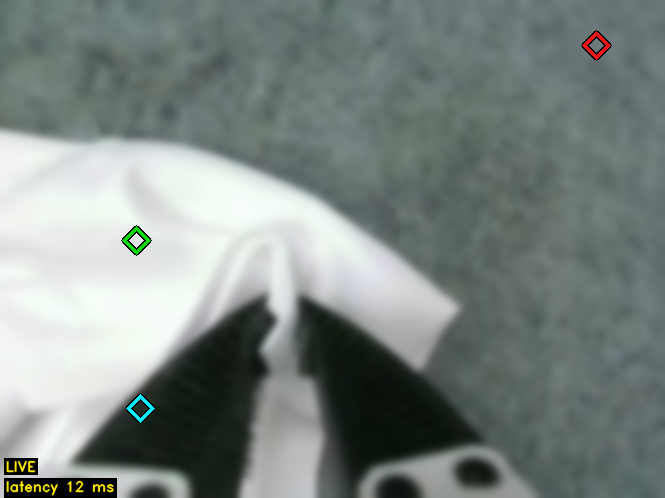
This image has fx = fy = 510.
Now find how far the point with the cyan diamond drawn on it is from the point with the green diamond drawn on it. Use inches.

2.0 inches

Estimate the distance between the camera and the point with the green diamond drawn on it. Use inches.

5.1 inches

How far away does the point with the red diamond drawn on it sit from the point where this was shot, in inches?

8.1 inches

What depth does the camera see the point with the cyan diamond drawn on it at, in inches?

3.6 inches

